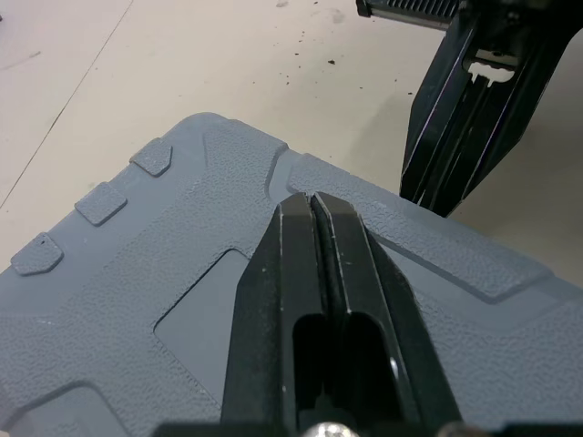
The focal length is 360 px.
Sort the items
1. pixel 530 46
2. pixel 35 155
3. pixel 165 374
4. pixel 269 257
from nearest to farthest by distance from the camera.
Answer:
pixel 269 257 < pixel 165 374 < pixel 530 46 < pixel 35 155

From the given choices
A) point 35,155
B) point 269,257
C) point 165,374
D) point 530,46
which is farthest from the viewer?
point 35,155

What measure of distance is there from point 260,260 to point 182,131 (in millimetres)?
85

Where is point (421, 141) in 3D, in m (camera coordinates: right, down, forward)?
(0.042, -0.024, 0.114)

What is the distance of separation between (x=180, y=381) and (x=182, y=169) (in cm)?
6.9

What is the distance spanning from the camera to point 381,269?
6.7 centimetres

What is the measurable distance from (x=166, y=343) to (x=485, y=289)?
81 mm

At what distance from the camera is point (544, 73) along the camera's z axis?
0.108 metres

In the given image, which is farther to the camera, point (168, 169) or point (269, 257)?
point (168, 169)

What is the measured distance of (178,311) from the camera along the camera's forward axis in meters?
0.096

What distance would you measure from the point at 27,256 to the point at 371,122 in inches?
6.06

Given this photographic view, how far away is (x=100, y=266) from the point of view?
106mm

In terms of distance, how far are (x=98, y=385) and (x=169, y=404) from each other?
0.065ft

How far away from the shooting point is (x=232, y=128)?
0.426ft

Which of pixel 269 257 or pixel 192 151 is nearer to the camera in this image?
pixel 269 257

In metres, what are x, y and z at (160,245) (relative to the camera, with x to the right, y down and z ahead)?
(-0.039, 0.009, 0.107)

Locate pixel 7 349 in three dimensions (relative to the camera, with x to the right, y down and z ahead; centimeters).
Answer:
(-7.6, 3.6, 9.5)

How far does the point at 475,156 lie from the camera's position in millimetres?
107

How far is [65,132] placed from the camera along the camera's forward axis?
245 mm

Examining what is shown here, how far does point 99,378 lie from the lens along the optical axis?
0.291 feet

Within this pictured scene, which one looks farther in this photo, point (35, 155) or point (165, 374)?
point (35, 155)

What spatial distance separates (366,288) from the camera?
0.199ft

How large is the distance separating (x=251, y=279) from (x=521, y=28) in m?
0.116
